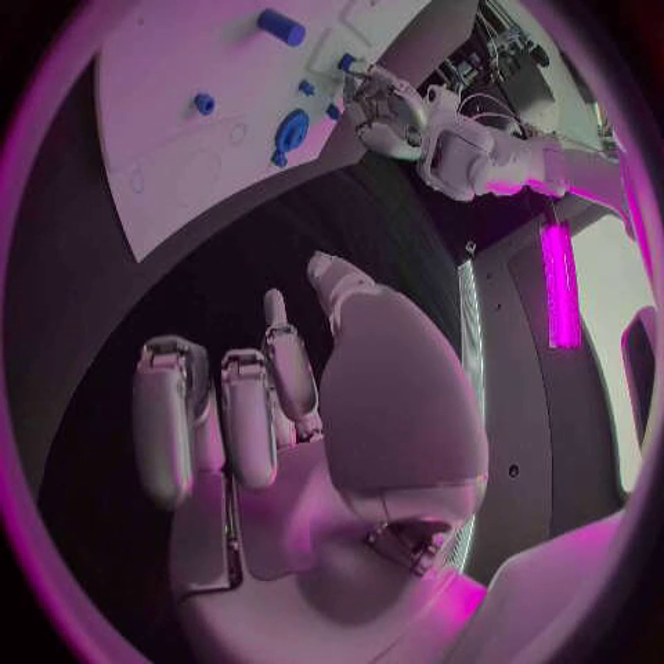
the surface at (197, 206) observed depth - 18.6 cm.
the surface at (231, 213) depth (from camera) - 29.5 cm.
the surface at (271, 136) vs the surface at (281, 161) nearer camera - The surface at (271, 136).
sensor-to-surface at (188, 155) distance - 12.1 cm.
